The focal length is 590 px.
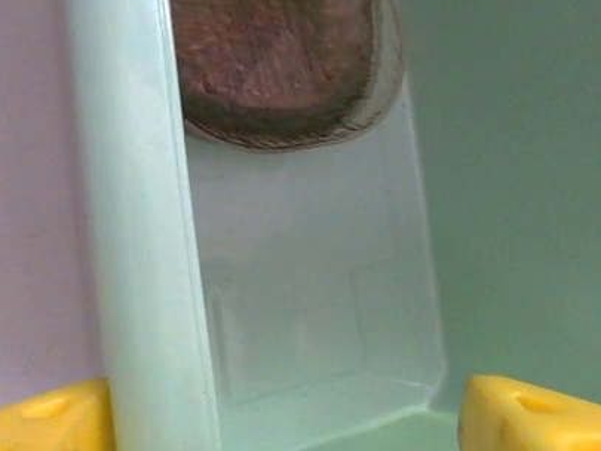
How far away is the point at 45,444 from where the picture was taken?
0.232 feet

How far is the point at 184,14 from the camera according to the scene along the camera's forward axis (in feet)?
0.87

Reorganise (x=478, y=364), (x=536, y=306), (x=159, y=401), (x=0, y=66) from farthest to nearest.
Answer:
(x=478, y=364)
(x=536, y=306)
(x=0, y=66)
(x=159, y=401)

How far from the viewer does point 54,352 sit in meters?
0.25

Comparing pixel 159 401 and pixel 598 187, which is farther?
pixel 598 187

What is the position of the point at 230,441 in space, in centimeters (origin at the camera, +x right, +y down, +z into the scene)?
(-3.4, 10.4, 28.9)

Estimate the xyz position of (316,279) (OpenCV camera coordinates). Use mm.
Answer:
(9, 29, 318)

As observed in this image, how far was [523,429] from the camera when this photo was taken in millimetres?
75

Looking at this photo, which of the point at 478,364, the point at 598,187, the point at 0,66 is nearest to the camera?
the point at 0,66

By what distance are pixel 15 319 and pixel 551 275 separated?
0.836ft

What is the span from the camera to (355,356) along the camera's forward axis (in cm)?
32.8

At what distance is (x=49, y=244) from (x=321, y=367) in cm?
15.2

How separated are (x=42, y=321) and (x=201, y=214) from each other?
0.282 ft

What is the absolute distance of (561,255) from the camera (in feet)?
0.97

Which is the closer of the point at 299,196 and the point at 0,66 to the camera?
the point at 0,66

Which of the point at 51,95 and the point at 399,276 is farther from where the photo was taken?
the point at 399,276

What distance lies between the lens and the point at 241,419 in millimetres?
292

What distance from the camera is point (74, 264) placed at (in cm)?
25.6

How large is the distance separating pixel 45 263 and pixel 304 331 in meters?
0.14

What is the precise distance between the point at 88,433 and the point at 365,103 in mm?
255

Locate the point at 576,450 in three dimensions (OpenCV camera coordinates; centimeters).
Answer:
(3.3, 2.7, 7.1)

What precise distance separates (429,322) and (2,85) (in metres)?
0.26

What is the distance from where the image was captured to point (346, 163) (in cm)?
33.2
